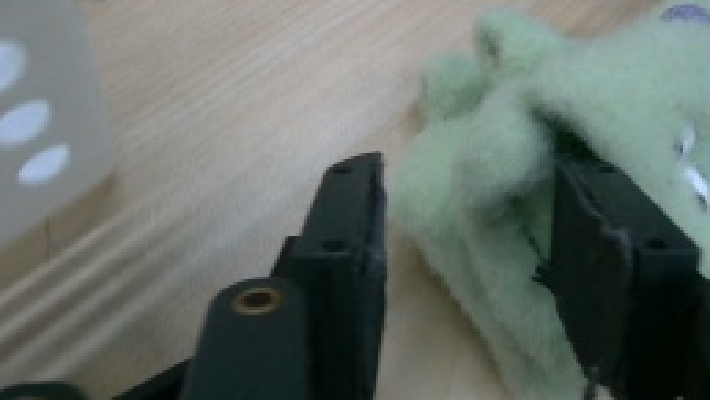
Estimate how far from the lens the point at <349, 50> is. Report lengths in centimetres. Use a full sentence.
The range from the camera to the point at <349, 50> is 16.4 centimetres.
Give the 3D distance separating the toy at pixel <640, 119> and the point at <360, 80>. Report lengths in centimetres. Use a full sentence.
The direct distance between the toy at pixel <640, 119> and the point at <360, 80> works out to 8.6 centimetres.
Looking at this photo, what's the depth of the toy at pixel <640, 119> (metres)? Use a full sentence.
From the viewpoint of this photo, the toy at pixel <640, 119> is 0.089 metres away.
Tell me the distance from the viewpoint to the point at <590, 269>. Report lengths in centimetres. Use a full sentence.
The point at <590, 269> has a depth from the camera of 7.9 centimetres.
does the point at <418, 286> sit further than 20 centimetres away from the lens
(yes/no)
no
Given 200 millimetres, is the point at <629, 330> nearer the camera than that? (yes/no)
yes
